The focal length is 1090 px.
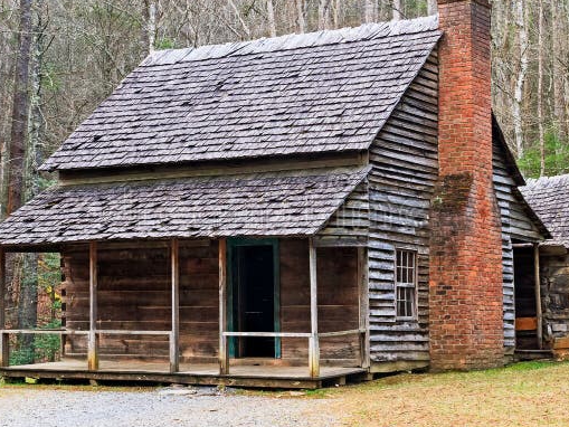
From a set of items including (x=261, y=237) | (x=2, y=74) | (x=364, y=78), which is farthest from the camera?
(x=2, y=74)

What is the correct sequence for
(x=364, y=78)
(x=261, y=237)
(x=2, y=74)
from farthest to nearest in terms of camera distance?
1. (x=2, y=74)
2. (x=364, y=78)
3. (x=261, y=237)

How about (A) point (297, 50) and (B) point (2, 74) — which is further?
(B) point (2, 74)

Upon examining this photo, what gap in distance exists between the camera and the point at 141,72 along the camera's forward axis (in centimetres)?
2500

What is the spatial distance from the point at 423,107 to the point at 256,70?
4084 millimetres

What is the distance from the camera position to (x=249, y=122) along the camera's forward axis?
69.0 ft

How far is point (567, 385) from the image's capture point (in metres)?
16.1

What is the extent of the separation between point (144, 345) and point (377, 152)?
6092 millimetres

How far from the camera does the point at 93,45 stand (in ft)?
134

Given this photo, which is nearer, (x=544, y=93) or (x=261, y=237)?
(x=261, y=237)

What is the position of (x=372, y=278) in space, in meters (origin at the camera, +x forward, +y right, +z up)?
(18.96, 1.53, -1.13)

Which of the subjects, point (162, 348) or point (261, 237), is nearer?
point (261, 237)

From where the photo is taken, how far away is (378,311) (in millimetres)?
19140

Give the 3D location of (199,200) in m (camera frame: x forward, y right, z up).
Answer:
(19.53, -1.52, 0.23)

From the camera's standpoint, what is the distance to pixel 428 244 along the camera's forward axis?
2059 centimetres

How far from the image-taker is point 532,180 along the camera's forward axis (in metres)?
28.0

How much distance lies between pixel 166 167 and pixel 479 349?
6.88 meters

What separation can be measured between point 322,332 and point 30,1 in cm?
1630

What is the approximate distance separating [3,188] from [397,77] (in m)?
27.6

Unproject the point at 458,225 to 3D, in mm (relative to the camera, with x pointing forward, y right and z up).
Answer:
(20388, 3248, -218)

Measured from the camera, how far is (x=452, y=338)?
2031 cm

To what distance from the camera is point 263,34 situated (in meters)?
43.6

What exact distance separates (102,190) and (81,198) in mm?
447
